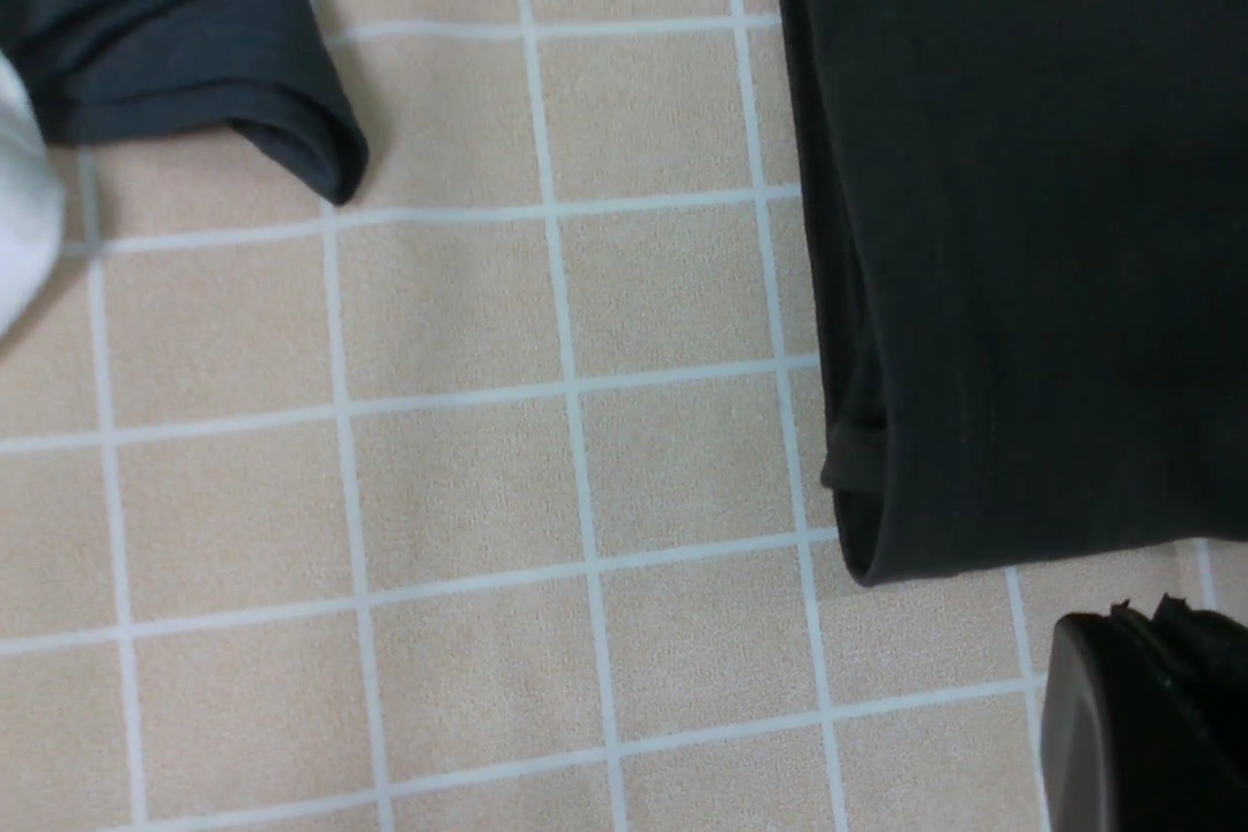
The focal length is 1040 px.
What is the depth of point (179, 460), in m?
0.214
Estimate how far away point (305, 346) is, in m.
0.218
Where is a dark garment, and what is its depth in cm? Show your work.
Pixel: (230, 91)
Endpoints: (32, 102), (349, 102)
Span in pixels = 349 − 32 = 317 px
True span ≈ 6.3 cm
Depth = focal length × true span / span in pixels = 1040 × 6.3 / 317 = 20.7 cm
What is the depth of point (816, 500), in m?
0.234
